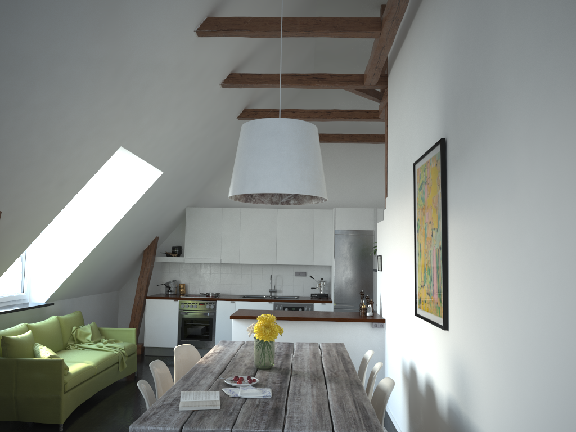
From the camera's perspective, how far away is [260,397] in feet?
8.87

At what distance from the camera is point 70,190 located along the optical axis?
4.60 metres

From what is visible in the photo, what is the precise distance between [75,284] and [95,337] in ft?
2.65

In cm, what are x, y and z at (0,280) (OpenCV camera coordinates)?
(-1369, 307, 2378)

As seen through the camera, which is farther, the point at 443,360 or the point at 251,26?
the point at 251,26

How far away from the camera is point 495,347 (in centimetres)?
227

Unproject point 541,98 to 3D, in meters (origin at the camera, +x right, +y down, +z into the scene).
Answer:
(0.94, -0.44, 1.86)

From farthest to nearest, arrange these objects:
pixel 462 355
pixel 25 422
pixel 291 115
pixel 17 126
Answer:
pixel 291 115, pixel 25 422, pixel 17 126, pixel 462 355

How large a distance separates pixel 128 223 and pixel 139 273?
1.69 m

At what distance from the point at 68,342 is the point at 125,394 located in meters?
0.97

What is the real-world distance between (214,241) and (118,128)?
151 inches

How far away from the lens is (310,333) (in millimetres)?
5417

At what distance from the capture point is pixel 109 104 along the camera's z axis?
409cm

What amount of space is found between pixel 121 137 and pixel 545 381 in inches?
158

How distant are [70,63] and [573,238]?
3.13 m

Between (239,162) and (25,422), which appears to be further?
(25,422)

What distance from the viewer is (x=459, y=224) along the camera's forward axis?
283cm

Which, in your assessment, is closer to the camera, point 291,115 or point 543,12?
point 543,12

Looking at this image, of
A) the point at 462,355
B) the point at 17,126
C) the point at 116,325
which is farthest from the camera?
the point at 116,325

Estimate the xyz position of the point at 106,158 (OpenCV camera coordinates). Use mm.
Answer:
(-1715, -545, 4715)

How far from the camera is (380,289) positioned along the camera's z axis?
5.75 m

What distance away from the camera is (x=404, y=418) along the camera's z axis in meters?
4.27

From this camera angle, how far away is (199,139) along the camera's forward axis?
252 inches
